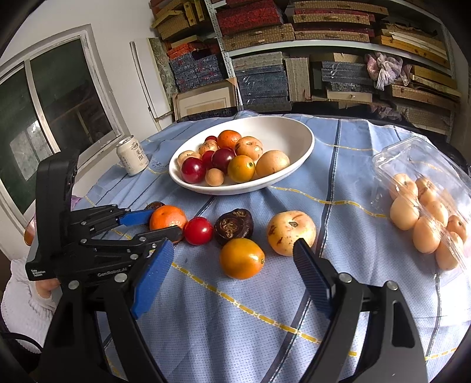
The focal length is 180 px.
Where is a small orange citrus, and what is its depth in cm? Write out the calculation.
Pixel: (242, 258)
Endpoints: (222, 269), (260, 247)
Size in the image = √((260 - 222)² + (269 - 247)²) = 44 px
Real size ≈ 3.8 cm
Depth = focal length · real size / size in the image = 180 · 3.8 / 44 = 15.5 cm
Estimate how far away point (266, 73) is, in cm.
112.0
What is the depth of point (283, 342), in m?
0.103
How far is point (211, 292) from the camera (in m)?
0.154
